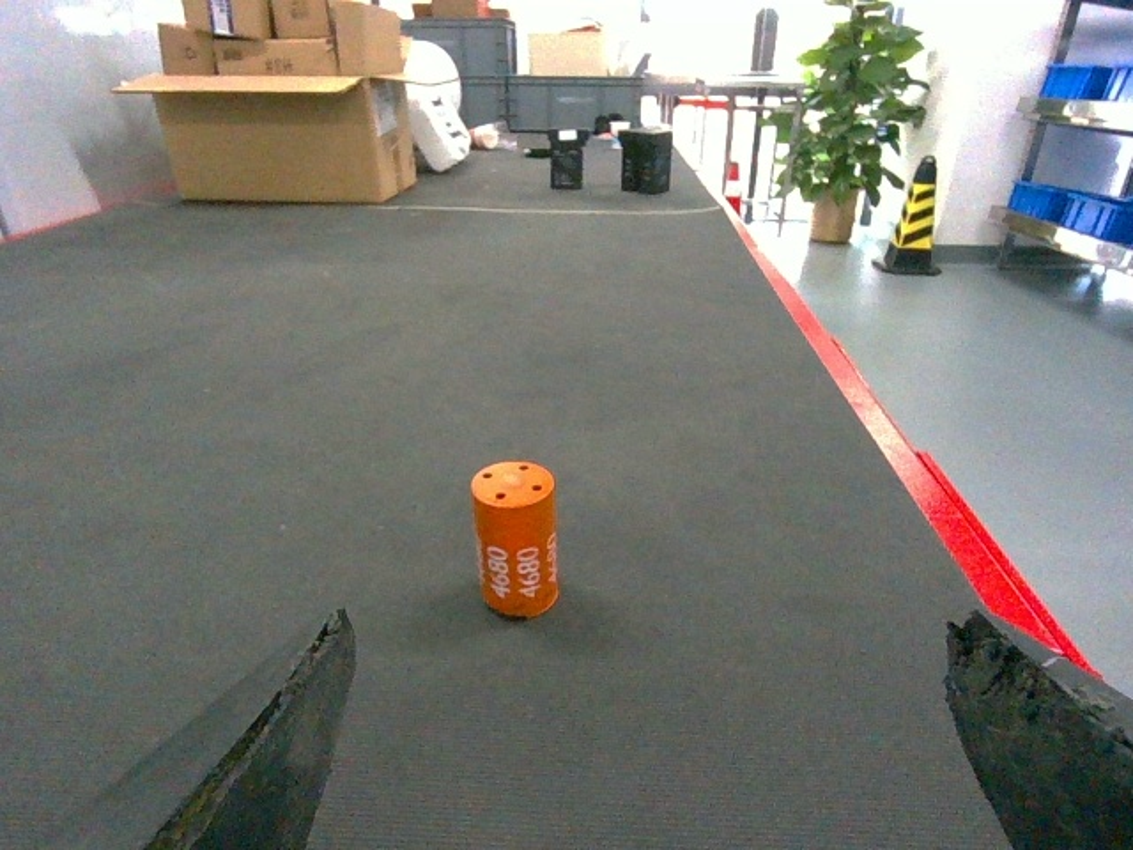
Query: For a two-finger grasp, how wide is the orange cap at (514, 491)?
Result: 4.0 centimeters
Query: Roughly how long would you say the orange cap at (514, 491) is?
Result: 8.5 centimeters
